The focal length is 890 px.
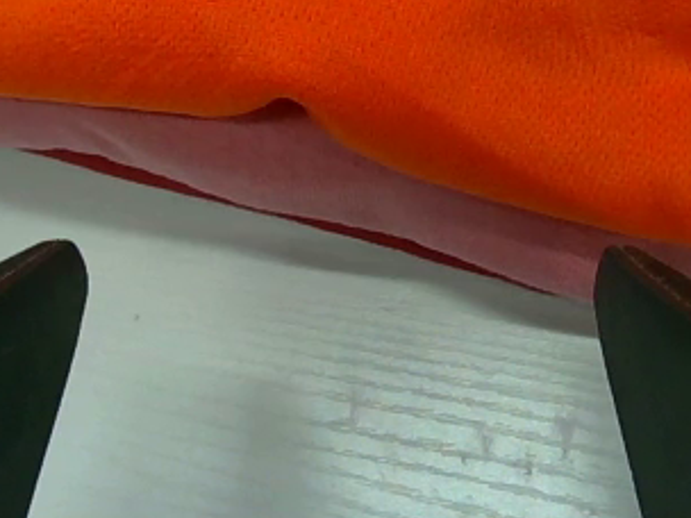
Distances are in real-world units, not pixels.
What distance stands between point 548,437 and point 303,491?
0.054 meters

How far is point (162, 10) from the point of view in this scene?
14.7 cm

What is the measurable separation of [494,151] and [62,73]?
0.078 meters

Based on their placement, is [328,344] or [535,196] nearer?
[535,196]

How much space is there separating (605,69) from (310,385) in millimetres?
101

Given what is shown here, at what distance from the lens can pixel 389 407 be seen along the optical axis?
20.1 cm

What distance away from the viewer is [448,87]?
0.141 meters

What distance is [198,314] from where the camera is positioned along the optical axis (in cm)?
21.9

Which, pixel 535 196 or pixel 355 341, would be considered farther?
pixel 355 341

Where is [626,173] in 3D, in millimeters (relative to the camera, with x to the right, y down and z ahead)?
(47, -14, 146)

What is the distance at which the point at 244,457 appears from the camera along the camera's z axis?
205 millimetres

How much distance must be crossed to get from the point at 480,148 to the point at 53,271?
0.233 ft

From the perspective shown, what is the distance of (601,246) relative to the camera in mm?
163

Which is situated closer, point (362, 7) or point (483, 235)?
point (362, 7)

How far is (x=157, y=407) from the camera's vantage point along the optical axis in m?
0.213

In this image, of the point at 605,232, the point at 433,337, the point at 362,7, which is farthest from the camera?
the point at 433,337

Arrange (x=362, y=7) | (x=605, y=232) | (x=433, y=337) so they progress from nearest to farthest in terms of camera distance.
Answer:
(x=362, y=7), (x=605, y=232), (x=433, y=337)

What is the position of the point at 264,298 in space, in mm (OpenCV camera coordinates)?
(-19, 9, 216)

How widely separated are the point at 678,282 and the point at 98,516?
14.4cm

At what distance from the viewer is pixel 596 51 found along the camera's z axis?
0.468ft

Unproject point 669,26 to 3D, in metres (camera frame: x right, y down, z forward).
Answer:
(0.054, -0.039, 0.143)

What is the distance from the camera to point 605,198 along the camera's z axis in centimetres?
14.8

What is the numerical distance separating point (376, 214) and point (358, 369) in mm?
45
